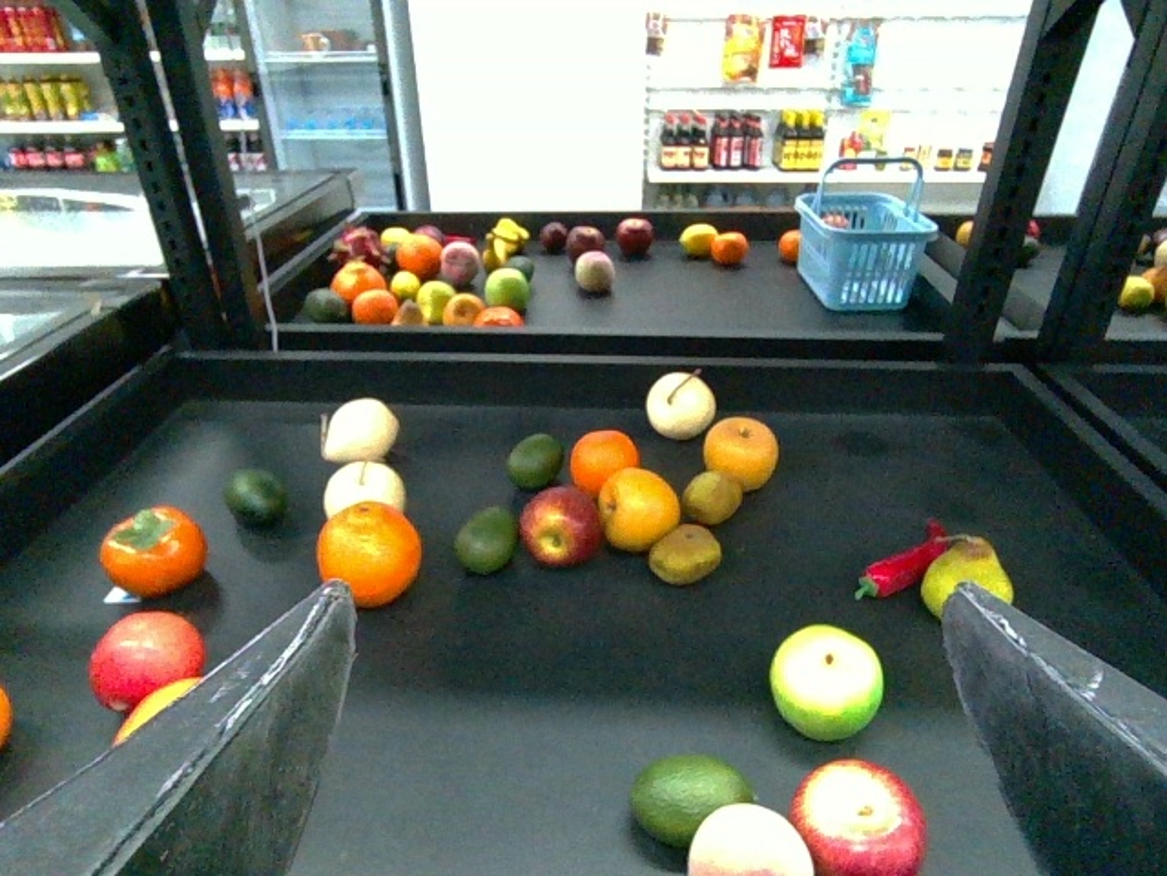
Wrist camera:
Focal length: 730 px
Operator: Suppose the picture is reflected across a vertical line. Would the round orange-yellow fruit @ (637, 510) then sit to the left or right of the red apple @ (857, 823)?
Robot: right
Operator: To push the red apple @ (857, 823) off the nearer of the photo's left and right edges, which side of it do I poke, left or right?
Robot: left
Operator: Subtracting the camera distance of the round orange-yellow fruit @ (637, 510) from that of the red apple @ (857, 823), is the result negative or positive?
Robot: negative
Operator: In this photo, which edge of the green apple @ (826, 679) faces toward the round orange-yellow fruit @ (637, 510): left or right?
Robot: left
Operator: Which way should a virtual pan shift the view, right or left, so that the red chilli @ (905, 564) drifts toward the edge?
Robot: left
